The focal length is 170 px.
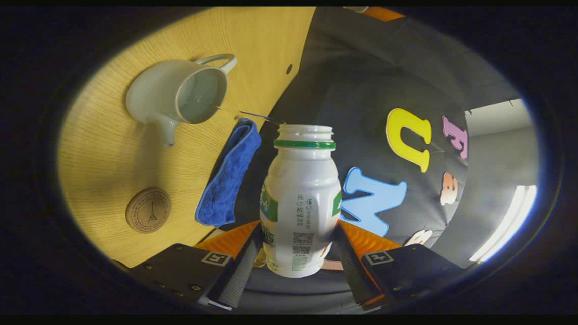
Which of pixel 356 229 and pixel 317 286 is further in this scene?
pixel 317 286

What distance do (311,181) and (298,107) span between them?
2.085 feet

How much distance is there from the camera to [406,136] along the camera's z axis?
0.54m

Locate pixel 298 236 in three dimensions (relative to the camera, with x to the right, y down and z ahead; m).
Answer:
(0.007, 0.058, 0.104)

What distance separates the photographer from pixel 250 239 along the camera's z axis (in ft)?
0.34

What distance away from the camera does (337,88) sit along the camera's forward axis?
644mm

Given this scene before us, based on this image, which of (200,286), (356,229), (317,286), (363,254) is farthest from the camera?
(317,286)

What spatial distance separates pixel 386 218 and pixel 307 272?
555 millimetres

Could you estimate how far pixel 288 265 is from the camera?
0.374 ft

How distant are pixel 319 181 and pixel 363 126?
0.66m

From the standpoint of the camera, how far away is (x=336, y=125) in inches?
26.03

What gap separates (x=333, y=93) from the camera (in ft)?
2.13

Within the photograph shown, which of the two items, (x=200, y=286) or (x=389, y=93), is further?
(x=389, y=93)

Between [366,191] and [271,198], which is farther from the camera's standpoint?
[366,191]

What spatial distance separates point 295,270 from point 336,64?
83.8 centimetres

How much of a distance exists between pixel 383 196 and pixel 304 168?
0.55 metres

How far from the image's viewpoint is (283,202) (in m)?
0.10

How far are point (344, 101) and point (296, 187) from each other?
26.76 inches

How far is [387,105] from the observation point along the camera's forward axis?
2.047 ft

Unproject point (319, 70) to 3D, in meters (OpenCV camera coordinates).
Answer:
(0.139, -0.476, 0.641)

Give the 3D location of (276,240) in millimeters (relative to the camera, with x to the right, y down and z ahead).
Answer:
(-8, 64, 108)

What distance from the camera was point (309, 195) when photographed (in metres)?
0.10

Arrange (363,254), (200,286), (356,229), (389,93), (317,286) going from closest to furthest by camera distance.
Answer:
(200,286)
(363,254)
(356,229)
(317,286)
(389,93)
